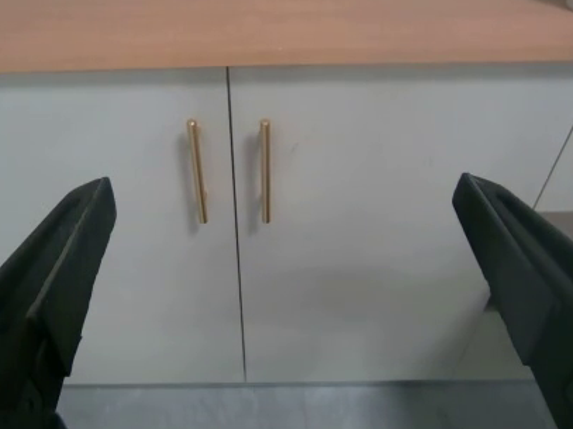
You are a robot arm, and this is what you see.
Is the spot at (209, 149) farther from the camera than the spot at (249, 363), or is it the other way around?
the spot at (249, 363)

The cabinet doors @ (225, 207) vs the spot at (59, 93): is the first one farther from the camera? Yes or no?
yes

Is the spot at (425, 319) at a shallower depth than the spot at (275, 165)? Yes or no?
no

